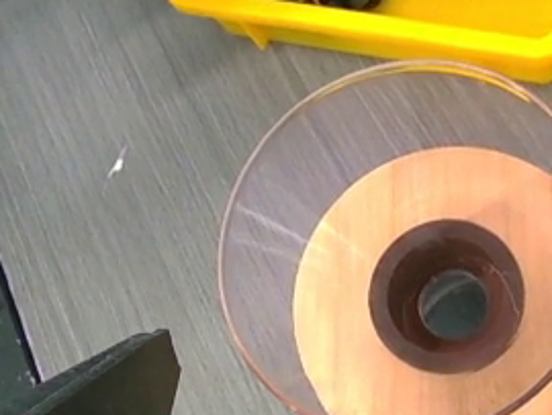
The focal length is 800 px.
Depth to the point at (x=548, y=129), please. Reply in plain English. -> Roughly 231 mm from the viewpoint.
From the point at (x=46, y=303), how far is the point at (x=13, y=31)? Reply in plain English. -> ~208 mm
The point at (x=46, y=303) is how far from the camera? Reply in plain English. -> That's 533 mm.
